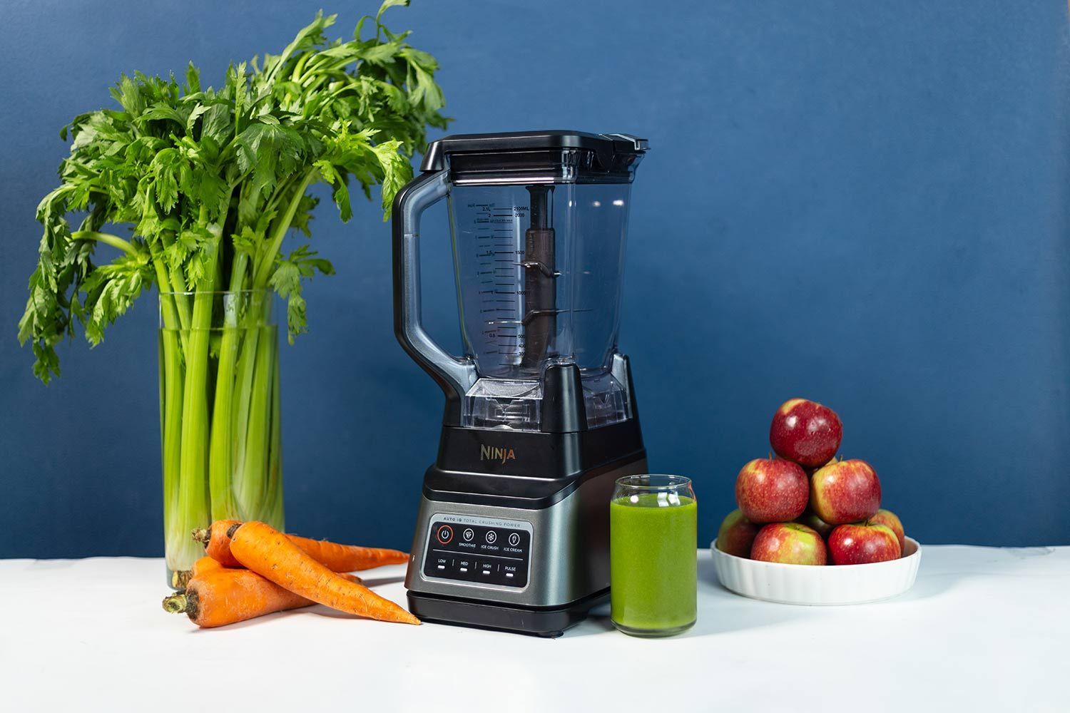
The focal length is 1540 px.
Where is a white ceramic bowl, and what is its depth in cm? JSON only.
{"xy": [819, 578], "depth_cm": 133.6}
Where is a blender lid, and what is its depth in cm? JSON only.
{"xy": [536, 157], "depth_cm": 128.6}
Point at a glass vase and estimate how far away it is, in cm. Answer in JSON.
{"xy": [217, 416], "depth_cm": 142.0}
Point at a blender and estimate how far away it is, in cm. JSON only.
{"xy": [521, 374], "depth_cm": 134.4}
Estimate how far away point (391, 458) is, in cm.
167.7
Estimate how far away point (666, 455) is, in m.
1.65
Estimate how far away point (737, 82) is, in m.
1.62
